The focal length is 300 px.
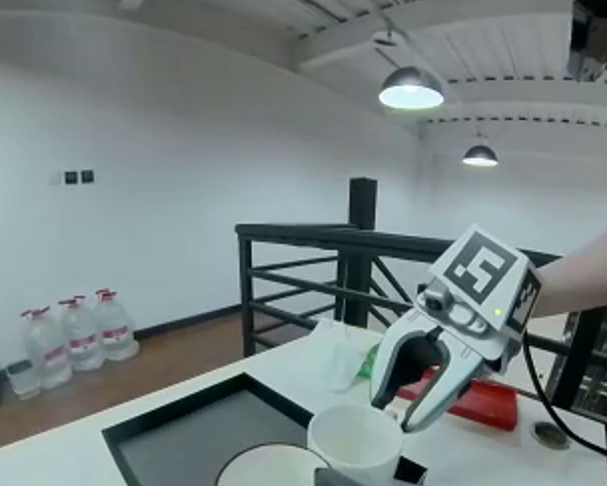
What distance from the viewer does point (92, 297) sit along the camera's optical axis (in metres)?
2.079

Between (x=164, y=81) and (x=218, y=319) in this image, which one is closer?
(x=164, y=81)

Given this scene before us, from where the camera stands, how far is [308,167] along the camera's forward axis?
355.9 cm

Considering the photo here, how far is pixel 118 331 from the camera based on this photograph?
2023 mm

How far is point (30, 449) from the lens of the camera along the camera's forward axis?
248 millimetres

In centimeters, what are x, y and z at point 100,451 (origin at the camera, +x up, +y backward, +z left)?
(-24.1, -27.0, 25.9)

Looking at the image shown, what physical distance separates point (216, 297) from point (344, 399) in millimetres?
2639

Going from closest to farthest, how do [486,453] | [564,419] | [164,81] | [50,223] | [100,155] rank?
1. [486,453]
2. [564,419]
3. [50,223]
4. [100,155]
5. [164,81]

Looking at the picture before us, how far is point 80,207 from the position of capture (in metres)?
2.030

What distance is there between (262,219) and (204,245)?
0.691 meters

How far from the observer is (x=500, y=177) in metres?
4.505

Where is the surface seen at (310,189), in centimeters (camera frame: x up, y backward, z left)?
(62.9, -360.4, -8.1)

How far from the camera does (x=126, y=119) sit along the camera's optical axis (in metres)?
2.227

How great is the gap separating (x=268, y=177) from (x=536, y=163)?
4062 millimetres

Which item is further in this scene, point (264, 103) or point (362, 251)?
point (264, 103)

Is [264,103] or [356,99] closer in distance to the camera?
[264,103]

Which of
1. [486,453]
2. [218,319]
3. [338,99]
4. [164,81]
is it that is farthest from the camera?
[338,99]

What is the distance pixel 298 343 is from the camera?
0.624 meters

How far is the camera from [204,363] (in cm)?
207.9

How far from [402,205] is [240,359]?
3914mm

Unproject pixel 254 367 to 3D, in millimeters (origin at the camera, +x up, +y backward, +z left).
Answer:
(-223, -511, 91)

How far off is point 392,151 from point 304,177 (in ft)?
6.304

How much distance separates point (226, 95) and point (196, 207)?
1088 mm
